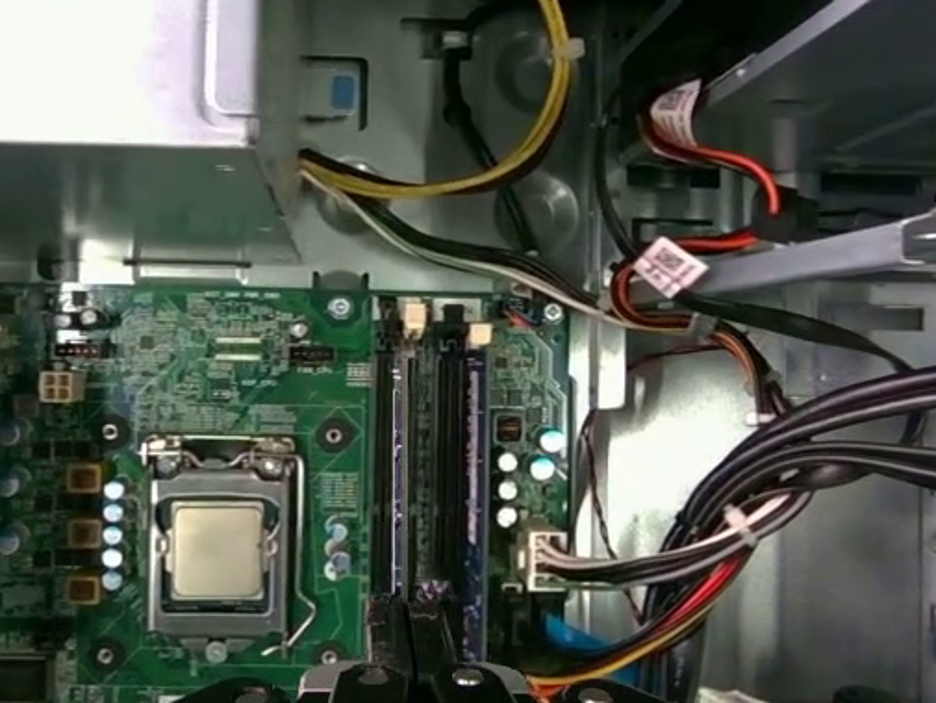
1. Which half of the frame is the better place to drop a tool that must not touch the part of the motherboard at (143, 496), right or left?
right
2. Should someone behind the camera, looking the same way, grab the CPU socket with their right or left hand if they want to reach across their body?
right
